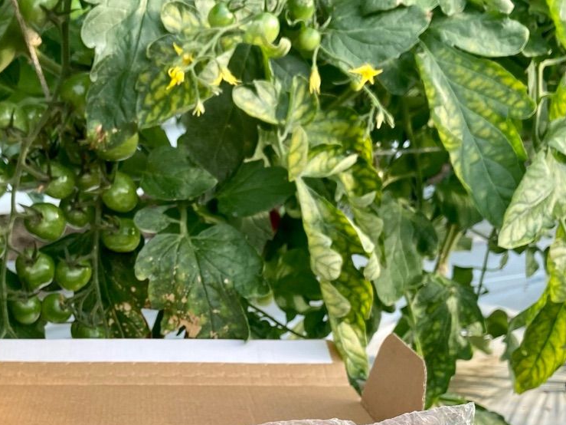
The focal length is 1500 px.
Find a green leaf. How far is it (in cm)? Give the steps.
Location: (478, 121)
Edges: (436, 40), (500, 224)
Span in the image = sqrt((500 - 436)^2 + (224 - 40)^2) = 195 px
Physical span ≈ 10.5 cm
Distance from the camera = focal length * physical span / span in the image = 1500 * 10.5 / 195 = 80.8 cm
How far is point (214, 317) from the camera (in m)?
0.822
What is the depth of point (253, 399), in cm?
74.5
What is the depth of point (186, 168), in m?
0.832
